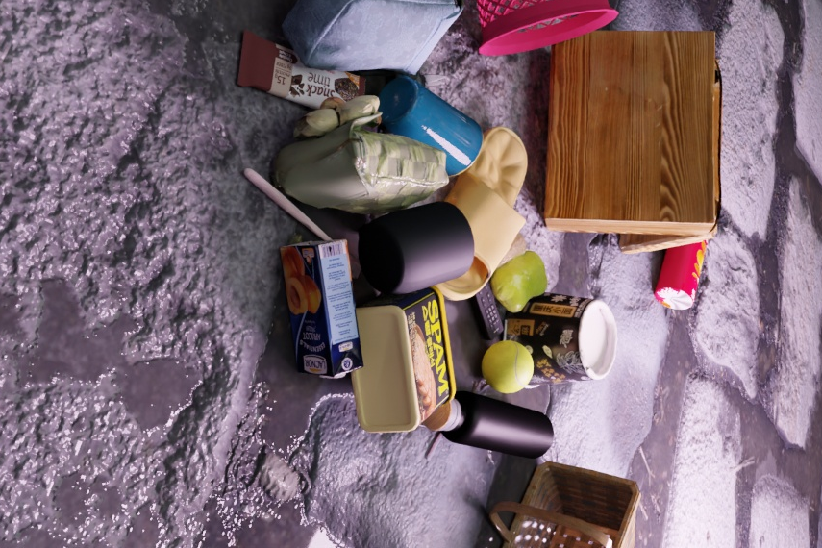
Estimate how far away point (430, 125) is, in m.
0.960
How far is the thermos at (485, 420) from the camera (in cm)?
106.5
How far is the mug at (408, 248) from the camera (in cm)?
92.8
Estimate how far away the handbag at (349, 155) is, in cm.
90.4
